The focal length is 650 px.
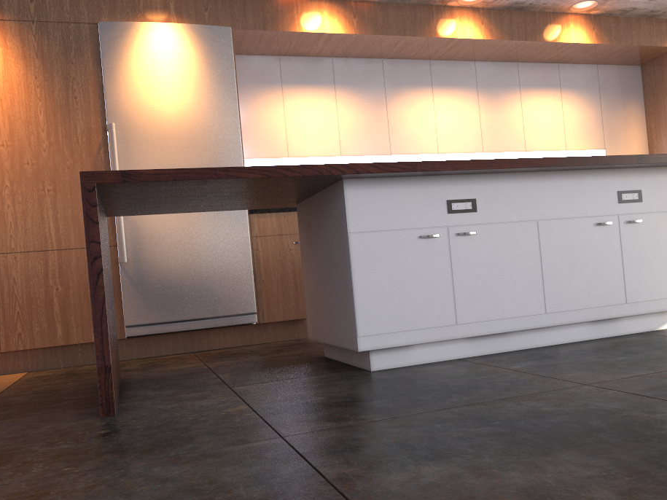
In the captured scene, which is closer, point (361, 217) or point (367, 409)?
point (367, 409)

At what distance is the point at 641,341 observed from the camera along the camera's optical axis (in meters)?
3.17

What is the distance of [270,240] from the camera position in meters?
5.04

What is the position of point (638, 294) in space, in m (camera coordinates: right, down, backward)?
(1.67, 0.24, -3.46)

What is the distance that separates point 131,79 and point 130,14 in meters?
0.50

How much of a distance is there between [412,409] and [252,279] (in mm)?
2962

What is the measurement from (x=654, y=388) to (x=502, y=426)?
653 mm

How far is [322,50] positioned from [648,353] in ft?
12.9

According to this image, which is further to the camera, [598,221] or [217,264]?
[217,264]

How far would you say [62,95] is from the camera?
467 cm

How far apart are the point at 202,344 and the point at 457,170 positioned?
2.65 metres

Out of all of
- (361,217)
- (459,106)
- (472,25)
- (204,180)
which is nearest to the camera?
(204,180)

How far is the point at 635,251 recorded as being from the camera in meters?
3.47

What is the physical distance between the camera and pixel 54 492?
1579mm

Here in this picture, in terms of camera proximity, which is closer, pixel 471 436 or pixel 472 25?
pixel 471 436

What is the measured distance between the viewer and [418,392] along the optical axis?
2400 millimetres

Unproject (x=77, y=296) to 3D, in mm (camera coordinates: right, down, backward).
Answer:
(-1798, 327, -4603)

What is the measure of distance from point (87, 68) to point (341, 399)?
3466 millimetres

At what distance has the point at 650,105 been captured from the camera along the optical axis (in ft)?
22.3

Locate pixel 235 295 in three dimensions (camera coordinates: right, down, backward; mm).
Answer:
(-733, 344, -4874)

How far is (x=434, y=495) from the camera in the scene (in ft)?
4.22

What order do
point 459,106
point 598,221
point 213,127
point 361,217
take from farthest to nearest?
1. point 459,106
2. point 213,127
3. point 598,221
4. point 361,217

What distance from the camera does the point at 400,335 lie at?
3037 mm
